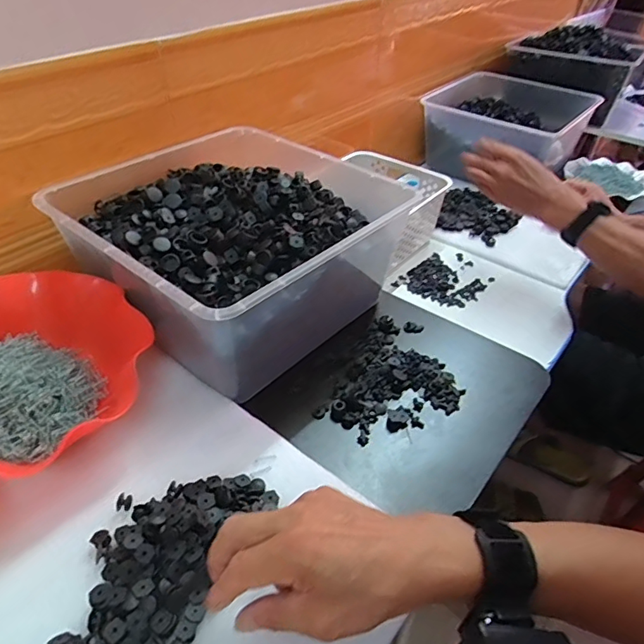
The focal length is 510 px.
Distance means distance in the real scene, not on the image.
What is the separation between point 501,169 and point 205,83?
0.434m

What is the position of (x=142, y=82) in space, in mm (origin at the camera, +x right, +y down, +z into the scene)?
(-204, -271, 587)

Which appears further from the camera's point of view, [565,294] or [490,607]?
[565,294]

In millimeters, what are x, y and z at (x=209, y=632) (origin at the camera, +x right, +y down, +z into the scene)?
(-76, 210, 333)

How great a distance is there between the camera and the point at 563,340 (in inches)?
30.75

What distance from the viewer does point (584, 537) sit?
0.334 metres

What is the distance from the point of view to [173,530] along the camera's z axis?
36.6 cm

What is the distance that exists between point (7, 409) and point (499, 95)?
4.214ft

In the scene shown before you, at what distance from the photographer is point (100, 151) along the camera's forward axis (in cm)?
57.2

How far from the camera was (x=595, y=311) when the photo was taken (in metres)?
1.123

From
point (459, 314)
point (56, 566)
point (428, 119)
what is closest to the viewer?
point (56, 566)

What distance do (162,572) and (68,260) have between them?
374 mm

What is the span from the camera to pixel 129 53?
0.563 metres

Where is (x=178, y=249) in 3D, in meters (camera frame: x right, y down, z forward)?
(-0.134, -0.067, 0.477)

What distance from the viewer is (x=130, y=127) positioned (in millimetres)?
592

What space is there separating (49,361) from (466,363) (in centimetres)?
42.4

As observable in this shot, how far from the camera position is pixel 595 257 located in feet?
2.373

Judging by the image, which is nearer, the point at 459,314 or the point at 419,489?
the point at 419,489

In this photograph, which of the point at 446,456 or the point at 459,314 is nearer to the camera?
the point at 446,456

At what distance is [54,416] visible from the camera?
44.5 cm

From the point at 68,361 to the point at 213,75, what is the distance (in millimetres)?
393

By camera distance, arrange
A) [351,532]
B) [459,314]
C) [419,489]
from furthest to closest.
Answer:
1. [459,314]
2. [419,489]
3. [351,532]

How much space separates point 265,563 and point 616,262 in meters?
0.638
